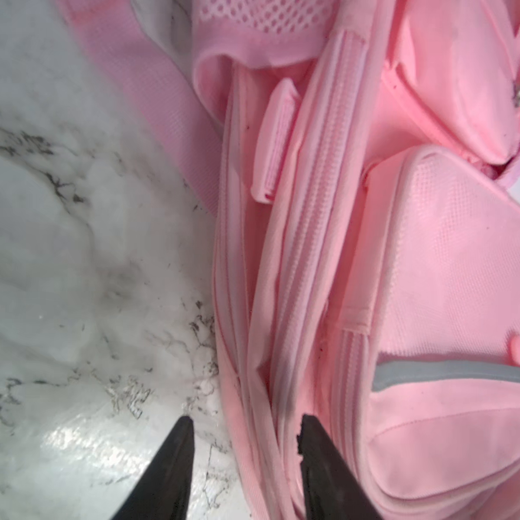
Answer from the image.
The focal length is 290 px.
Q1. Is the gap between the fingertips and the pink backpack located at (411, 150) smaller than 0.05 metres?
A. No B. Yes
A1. A

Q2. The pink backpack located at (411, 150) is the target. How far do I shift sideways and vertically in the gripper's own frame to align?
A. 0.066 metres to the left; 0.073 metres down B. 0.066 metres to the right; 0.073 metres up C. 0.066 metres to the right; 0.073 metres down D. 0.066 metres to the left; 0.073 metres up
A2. B

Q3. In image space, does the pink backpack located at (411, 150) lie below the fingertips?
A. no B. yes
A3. A

